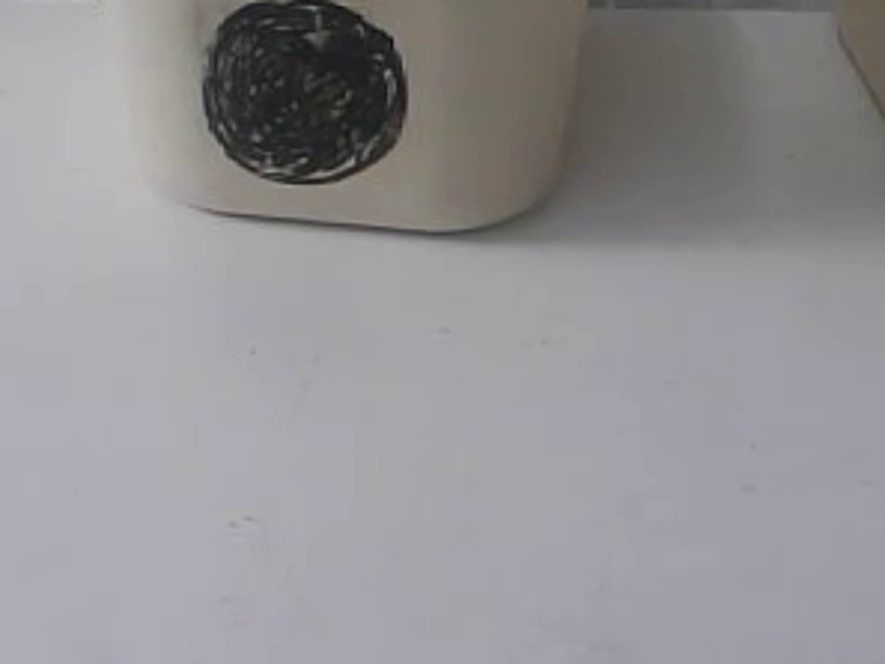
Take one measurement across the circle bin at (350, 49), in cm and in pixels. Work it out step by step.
True size ≈ 14.8 cm
Opposite edges: (120, 53), (576, 53)
Size in pixels = 576 − 120 = 456 px
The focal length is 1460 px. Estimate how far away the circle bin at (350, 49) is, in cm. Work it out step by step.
Distance = focal length × true size / size in pixels = 1460 × 14.8 / 456 = 47.4 cm
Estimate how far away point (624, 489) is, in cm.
39.9
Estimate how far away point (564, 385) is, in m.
0.438
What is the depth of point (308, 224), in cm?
51.3
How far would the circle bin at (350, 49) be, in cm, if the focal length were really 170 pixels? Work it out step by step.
Distance = focal length × true size / size in pixels = 170 × 14.8 / 456 = 5.5 cm
